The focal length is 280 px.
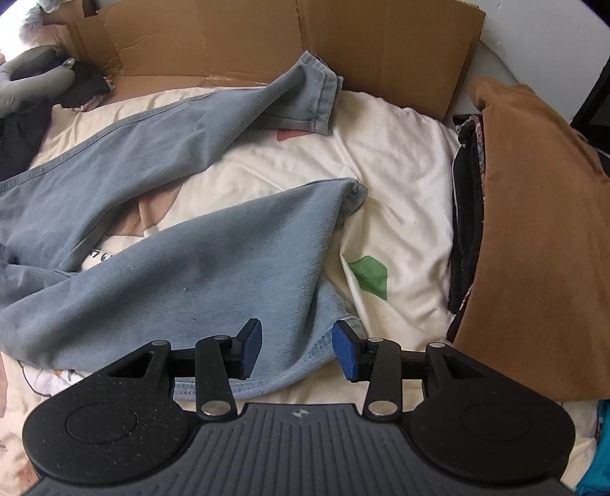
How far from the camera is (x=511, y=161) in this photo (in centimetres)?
17.3

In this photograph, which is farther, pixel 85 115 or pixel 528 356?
pixel 85 115

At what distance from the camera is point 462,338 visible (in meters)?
0.19

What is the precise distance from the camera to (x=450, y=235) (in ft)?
0.87

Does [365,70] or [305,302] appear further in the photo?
[365,70]

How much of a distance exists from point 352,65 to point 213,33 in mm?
250

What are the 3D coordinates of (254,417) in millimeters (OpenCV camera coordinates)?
(-10, 35, 55)

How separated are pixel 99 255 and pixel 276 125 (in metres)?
0.28

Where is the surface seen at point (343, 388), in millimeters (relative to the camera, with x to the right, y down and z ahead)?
(34, 106, 216)

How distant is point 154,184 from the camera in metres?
0.30

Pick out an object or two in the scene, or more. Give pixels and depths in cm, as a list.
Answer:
- cream printed bed sheet [400, 160]: 31.0 cm
- brown folded garment [534, 237]: 16.3 cm

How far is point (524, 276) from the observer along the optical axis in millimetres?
166

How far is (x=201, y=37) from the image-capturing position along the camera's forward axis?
1.186 feet

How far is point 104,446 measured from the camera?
0.121 ft

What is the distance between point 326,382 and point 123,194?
299 mm

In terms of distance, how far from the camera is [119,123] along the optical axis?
35.0 cm

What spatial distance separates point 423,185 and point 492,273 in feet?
0.51

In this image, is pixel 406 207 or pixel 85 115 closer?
pixel 406 207
